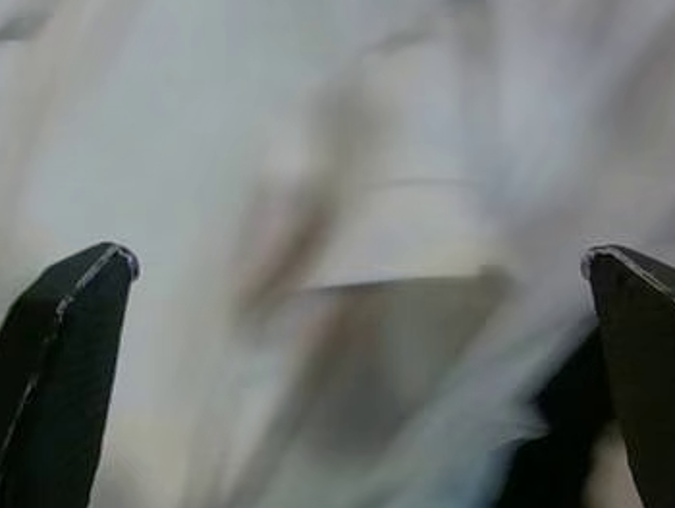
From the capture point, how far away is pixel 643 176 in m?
0.165

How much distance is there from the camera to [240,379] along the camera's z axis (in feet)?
0.567

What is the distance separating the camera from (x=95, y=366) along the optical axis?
96 mm

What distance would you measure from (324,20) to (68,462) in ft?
0.370

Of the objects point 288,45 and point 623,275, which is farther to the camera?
point 288,45

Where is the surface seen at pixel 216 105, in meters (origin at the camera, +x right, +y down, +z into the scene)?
(-0.026, -0.033, 0.168)

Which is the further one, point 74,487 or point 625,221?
point 625,221

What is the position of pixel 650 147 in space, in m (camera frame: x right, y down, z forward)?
(0.066, -0.023, 0.166)

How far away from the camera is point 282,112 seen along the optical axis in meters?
0.168

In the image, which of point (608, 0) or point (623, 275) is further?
point (608, 0)

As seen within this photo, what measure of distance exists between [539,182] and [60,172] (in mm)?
100

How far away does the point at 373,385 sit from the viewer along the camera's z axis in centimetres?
17.6

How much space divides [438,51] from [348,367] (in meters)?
0.071

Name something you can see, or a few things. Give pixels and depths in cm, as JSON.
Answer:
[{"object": "white shirt", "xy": [419, 95], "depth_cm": 16.2}]

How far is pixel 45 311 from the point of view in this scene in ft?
0.283

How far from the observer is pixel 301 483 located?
0.589 ft

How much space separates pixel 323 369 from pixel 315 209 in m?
0.036

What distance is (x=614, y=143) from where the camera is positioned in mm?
169
